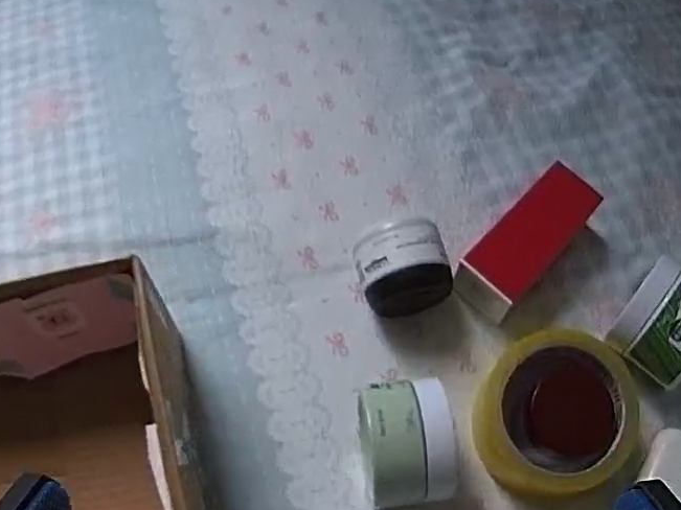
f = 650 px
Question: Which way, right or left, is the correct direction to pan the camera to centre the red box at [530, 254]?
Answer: right

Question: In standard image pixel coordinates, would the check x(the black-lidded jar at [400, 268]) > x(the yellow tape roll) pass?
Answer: no

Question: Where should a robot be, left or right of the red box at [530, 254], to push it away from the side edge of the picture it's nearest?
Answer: right

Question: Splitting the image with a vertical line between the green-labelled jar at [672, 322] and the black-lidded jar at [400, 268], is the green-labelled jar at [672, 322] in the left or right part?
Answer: right

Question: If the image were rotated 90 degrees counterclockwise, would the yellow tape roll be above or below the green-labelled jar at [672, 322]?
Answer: below

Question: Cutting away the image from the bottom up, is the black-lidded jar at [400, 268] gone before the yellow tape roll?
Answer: no

